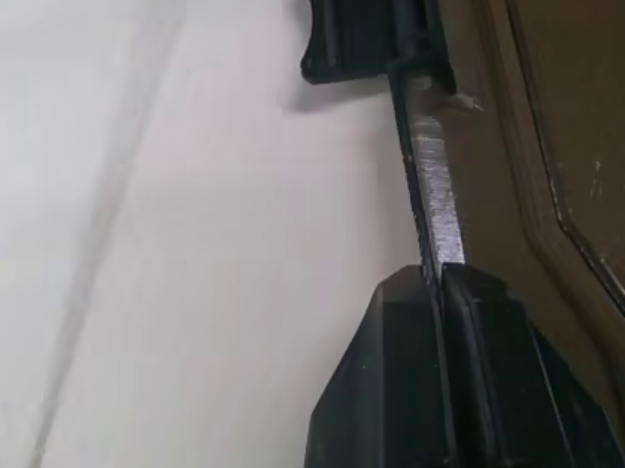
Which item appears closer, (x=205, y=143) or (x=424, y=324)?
(x=424, y=324)

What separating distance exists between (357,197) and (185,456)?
0.059 m

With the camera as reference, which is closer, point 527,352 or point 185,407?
point 527,352

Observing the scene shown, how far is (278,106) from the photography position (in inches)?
5.27

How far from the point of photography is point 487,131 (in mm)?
106

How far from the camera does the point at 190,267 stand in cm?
12.5

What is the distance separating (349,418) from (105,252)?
0.291ft

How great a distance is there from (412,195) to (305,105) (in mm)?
39

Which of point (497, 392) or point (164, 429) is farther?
point (164, 429)

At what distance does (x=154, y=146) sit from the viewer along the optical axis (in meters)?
0.141

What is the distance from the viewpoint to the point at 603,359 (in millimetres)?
87

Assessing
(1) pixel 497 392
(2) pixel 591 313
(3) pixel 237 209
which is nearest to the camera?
(1) pixel 497 392

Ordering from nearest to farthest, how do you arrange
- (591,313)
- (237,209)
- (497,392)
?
(497,392) → (591,313) → (237,209)

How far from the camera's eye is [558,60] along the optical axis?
10.8cm

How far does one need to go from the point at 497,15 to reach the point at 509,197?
0.129 ft

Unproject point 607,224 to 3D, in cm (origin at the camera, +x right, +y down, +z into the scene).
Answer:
(5.0, -0.2, 9.5)

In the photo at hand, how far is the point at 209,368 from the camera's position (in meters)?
0.115

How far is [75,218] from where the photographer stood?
14.2 centimetres

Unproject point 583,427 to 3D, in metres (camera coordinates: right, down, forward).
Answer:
(0.029, 0.021, 0.060)

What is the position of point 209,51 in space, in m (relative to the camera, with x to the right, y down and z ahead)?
(-0.025, -0.045, 0.147)

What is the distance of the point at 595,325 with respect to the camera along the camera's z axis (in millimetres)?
89

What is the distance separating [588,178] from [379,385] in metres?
0.059

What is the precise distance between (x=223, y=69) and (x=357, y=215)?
53 mm
